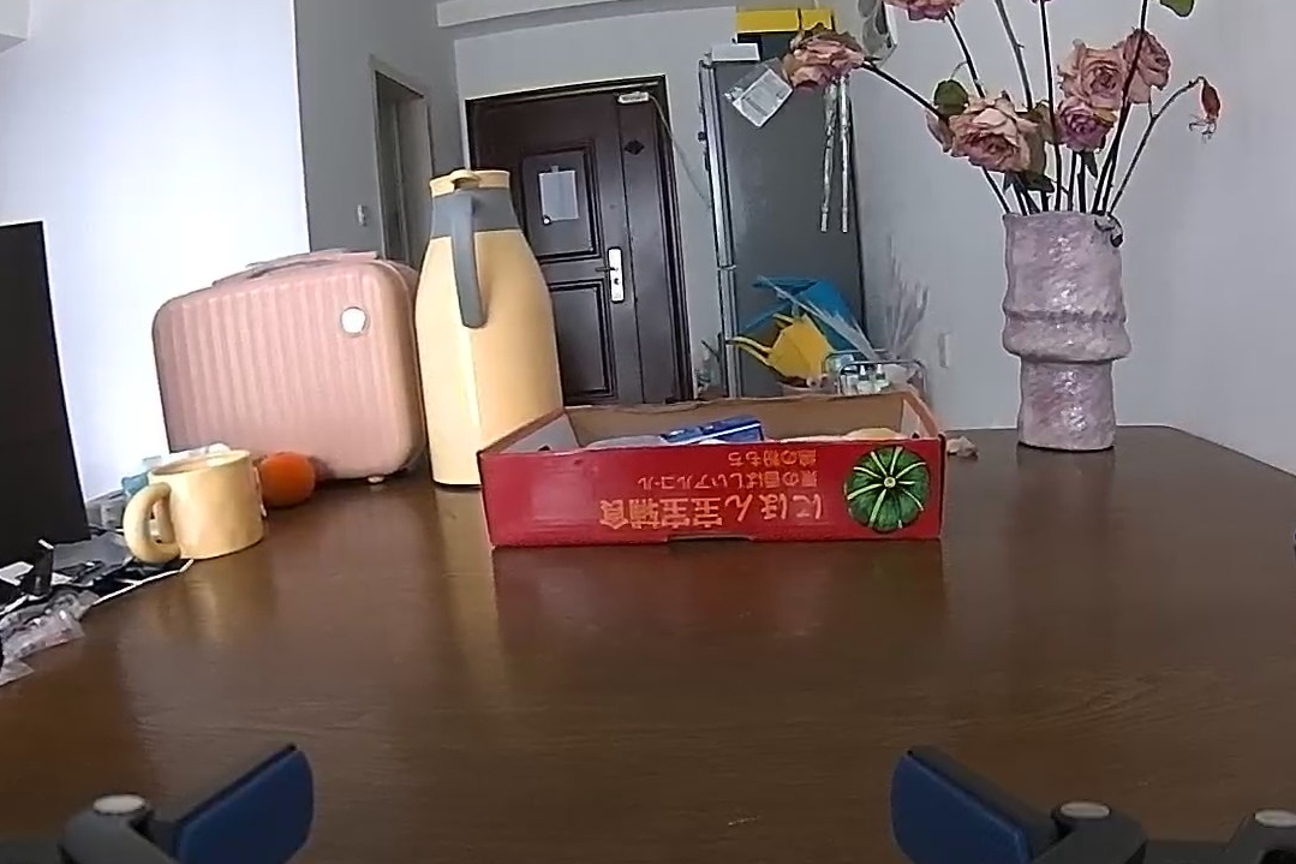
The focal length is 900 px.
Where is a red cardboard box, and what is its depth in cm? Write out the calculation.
Location: (813, 484)
Edges: (482, 473), (944, 464)
Span in the image = √((944 − 482)² + (473 − 464)²) = 462 px
True span ≈ 32.5 cm
Distance from the camera = focal length × true span / span in the image = 900 × 32.5 / 462 = 63.3 cm
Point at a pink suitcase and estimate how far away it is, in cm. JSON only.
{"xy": [292, 355], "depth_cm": 89.9}
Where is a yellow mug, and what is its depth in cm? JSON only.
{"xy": [198, 506], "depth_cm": 69.8}
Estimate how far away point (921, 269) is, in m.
2.313
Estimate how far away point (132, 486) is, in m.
0.776
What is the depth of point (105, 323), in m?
3.122
